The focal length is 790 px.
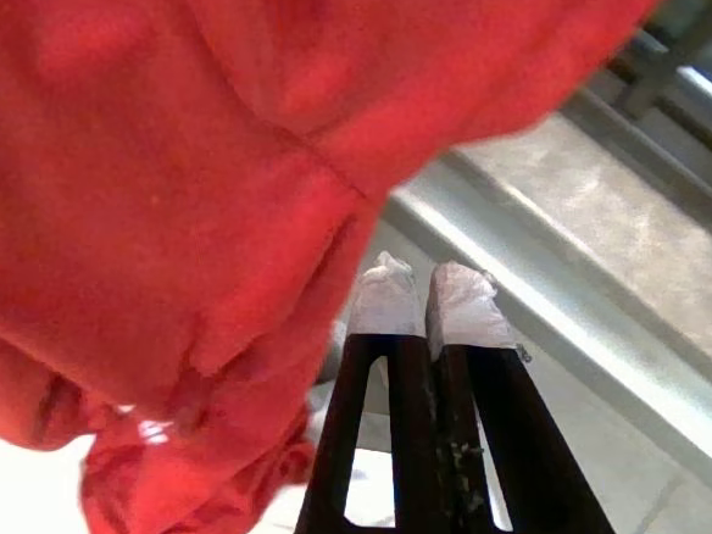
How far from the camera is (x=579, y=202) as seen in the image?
27.97 inches

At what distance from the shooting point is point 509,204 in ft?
2.365

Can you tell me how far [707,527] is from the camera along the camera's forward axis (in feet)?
3.003

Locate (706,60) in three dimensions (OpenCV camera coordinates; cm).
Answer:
(30.3, -17.8, 68.8)

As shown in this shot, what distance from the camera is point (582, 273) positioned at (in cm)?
72.2

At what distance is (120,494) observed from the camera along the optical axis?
0.496 metres

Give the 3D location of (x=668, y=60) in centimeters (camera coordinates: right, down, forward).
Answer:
(23.8, -15.6, 60.5)

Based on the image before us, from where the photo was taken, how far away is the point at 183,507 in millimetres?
487

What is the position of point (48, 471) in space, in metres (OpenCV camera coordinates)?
(-0.213, 0.142, 0.537)

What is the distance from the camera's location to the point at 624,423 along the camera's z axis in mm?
943

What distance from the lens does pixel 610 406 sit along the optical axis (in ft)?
3.099

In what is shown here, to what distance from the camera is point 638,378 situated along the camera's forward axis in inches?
33.87
